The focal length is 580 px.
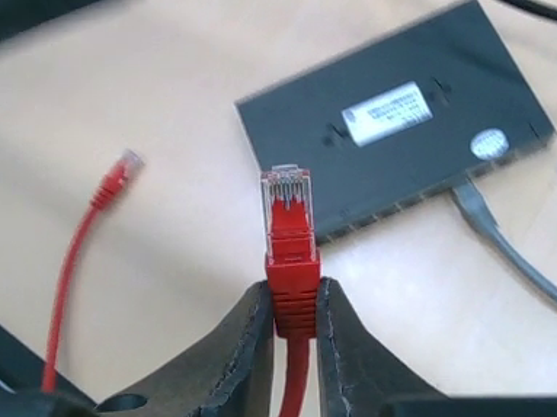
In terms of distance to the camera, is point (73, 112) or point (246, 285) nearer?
point (246, 285)

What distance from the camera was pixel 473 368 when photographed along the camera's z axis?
11.63 inches

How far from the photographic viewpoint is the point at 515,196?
317 millimetres

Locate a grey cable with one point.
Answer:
[547, 284]

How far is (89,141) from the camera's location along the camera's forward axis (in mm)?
404

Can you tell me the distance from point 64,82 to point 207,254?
0.18 meters

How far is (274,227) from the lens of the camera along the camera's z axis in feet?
0.45

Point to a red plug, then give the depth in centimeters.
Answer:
[290, 211], 13.8 centimeters

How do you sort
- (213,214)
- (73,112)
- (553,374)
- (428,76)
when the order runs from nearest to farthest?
(553,374)
(428,76)
(213,214)
(73,112)

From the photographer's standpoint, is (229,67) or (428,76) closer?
(428,76)

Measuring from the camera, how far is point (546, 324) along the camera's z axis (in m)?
0.29

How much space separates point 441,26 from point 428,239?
12.6 cm

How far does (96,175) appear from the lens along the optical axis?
0.39 meters

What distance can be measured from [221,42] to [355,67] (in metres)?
0.11

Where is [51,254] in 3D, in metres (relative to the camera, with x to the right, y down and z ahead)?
(-0.147, 0.031, 0.384)

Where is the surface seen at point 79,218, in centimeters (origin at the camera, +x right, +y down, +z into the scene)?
(-13.0, 0.7, 38.7)

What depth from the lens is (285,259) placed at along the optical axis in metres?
0.14

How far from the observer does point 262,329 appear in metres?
0.11

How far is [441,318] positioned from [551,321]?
5.7 centimetres
